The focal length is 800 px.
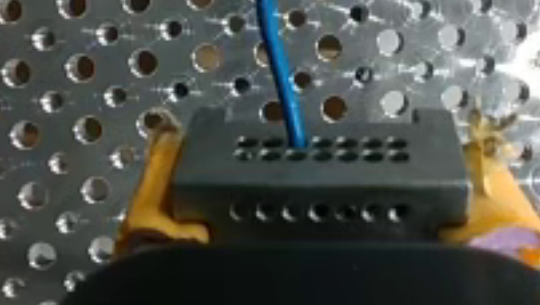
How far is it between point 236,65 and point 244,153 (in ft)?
0.470

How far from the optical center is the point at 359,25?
0.256 m

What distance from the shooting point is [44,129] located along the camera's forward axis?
264mm

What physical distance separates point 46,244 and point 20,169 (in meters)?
0.026

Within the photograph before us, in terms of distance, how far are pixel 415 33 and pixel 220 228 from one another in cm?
15.9

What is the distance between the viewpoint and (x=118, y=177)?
0.872 ft

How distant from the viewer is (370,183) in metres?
0.110

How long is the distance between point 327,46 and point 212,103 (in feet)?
0.136

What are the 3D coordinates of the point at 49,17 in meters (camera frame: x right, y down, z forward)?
(-0.070, -0.043, 0.257)

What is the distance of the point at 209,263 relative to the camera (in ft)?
0.281

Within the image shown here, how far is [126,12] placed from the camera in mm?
256

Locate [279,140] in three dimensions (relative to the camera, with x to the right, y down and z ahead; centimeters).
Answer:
(0.1, -0.2, 12.0)

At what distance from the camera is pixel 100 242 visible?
270 mm

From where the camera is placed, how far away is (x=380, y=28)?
0.256 m

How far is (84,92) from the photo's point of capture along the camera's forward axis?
0.261 metres

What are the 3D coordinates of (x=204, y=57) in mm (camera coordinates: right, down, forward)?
(-21, -31, 259)
